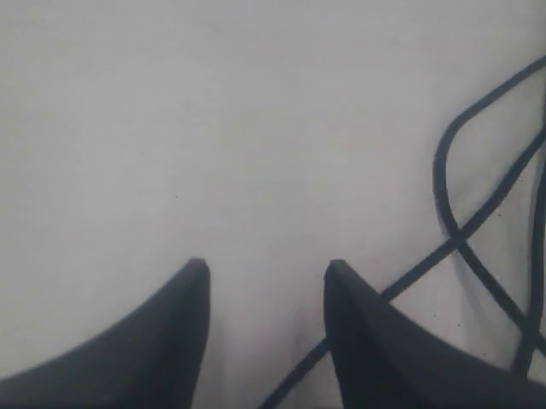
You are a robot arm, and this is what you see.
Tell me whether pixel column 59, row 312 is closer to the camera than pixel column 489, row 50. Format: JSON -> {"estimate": true}
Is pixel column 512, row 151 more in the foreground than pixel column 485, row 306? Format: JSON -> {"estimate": false}
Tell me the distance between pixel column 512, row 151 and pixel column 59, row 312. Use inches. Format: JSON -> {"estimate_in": 12.3}
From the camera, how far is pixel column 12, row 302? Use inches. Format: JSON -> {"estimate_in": 9.5}
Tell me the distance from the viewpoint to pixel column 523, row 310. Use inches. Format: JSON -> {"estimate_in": 10.0}
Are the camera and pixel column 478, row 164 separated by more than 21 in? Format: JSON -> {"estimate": false}
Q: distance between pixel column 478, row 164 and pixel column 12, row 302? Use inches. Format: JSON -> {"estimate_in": 12.1}
